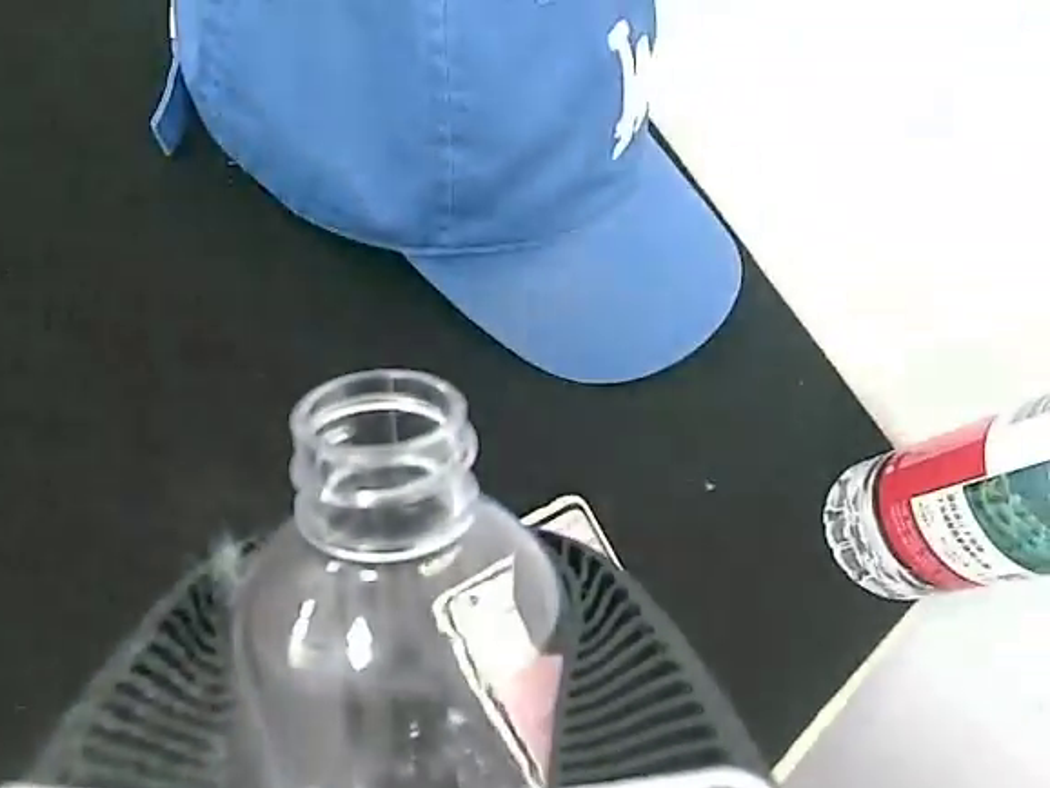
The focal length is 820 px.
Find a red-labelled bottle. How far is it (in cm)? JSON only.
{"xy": [941, 500], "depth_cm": 29.4}
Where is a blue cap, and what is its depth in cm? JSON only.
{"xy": [435, 144], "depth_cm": 27.4}
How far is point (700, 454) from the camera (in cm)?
34.3
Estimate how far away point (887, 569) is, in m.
0.328
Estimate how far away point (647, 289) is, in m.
0.337
